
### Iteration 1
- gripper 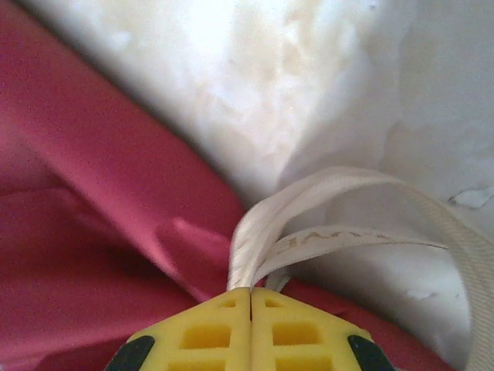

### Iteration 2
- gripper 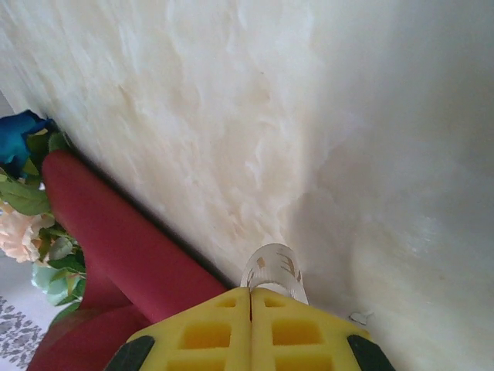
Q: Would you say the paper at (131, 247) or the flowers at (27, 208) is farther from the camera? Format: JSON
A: {"value": "flowers"}
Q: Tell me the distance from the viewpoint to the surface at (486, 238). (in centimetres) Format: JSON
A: {"value_cm": 7.2}
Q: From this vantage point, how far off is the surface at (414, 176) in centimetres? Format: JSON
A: {"value_cm": 7.5}
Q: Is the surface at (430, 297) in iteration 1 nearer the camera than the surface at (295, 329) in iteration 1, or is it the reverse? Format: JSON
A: {"value": "surface at (295, 329) in iteration 1"}
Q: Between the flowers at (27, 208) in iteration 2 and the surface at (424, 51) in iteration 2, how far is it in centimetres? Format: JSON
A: {"value_cm": 30.9}
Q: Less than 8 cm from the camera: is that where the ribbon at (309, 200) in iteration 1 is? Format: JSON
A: {"value": false}
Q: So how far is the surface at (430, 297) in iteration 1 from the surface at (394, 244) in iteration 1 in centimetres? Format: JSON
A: {"value_cm": 2.7}
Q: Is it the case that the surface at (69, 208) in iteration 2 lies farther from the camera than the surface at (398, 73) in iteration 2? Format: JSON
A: {"value": true}
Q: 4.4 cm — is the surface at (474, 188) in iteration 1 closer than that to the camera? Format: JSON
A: {"value": false}
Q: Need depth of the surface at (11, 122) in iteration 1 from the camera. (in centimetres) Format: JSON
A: {"value_cm": 12.1}
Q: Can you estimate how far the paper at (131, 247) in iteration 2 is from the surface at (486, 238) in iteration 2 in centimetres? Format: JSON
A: {"value_cm": 20.1}
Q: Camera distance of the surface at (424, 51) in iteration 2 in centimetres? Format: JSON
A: {"value_cm": 5.9}
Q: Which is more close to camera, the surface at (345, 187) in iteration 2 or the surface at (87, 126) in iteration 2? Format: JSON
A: {"value": "surface at (345, 187) in iteration 2"}
